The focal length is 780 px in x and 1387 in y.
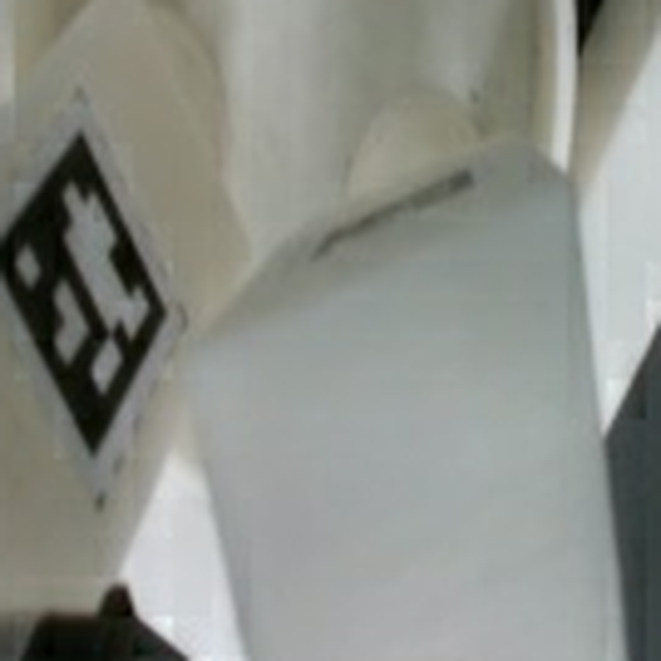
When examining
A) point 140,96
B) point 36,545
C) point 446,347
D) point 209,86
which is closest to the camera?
point 446,347

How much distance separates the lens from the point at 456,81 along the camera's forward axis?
0.156m

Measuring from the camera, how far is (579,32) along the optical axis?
157mm

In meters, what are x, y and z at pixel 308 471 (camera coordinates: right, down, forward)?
(-0.002, 0.007, 0.070)

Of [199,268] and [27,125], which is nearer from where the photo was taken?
[27,125]

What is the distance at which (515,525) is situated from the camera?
0.070m

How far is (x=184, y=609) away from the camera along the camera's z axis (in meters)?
0.166

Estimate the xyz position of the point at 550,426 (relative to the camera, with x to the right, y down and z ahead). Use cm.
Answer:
(1.9, 0.5, 6.7)

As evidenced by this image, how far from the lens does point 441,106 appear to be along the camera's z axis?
0.156m

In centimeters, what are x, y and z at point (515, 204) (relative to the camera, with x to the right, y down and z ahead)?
(1.6, -0.6, 6.5)

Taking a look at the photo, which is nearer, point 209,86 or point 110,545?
point 110,545

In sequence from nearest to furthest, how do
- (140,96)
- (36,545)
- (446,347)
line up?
(446,347) → (36,545) → (140,96)

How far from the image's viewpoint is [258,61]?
0.159 metres

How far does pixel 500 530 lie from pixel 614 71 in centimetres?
8.7

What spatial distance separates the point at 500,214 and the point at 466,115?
3.69 inches

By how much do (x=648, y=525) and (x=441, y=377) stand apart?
0.139m

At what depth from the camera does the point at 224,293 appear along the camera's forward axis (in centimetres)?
13.7

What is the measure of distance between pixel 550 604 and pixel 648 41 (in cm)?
7.9

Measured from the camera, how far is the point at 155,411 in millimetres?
119

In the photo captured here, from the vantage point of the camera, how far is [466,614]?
7.2 centimetres

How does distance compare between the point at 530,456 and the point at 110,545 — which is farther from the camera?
the point at 110,545

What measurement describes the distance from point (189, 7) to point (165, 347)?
0.052 m

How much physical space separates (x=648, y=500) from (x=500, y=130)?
0.071 meters
